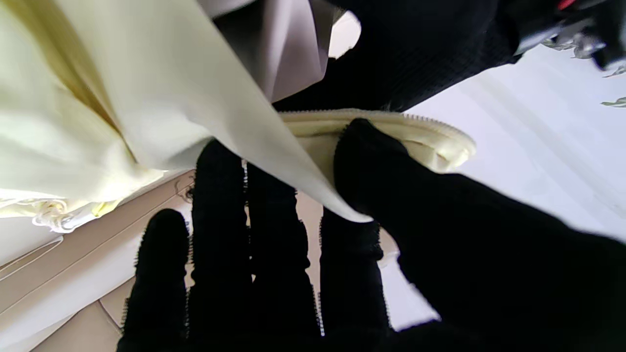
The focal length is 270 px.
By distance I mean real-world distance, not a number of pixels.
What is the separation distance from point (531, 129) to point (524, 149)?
53mm

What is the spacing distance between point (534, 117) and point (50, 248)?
86.4 cm

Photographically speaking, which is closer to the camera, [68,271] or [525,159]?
[68,271]

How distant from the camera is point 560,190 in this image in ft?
1.567

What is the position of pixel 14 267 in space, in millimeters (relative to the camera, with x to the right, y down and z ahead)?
(-408, 131, 370)

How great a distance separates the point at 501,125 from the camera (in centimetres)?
51.6

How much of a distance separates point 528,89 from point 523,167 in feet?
0.619

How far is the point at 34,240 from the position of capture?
35.0 centimetres

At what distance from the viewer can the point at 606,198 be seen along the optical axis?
0.479 metres

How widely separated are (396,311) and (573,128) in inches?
20.17

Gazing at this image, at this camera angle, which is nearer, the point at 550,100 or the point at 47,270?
the point at 47,270

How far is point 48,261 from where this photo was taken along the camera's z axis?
374 millimetres

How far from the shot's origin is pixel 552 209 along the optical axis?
0.465m

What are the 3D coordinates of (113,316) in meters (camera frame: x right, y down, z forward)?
(-0.251, 0.188, 0.353)

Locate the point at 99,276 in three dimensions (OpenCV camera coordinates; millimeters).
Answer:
(-278, 139, 364)

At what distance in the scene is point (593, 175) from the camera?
0.492 m

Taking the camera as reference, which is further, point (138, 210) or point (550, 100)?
point (550, 100)

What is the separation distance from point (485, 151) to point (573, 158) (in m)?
0.178

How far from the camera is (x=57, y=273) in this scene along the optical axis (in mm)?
369

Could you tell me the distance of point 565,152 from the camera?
50.4 cm

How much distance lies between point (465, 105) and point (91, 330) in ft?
2.358
